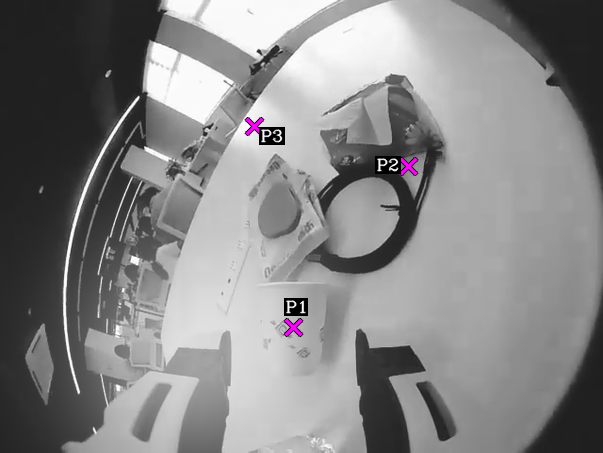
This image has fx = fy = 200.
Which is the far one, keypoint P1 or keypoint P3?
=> keypoint P3
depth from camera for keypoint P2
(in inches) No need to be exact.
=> 7
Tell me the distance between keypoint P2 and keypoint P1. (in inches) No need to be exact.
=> 8
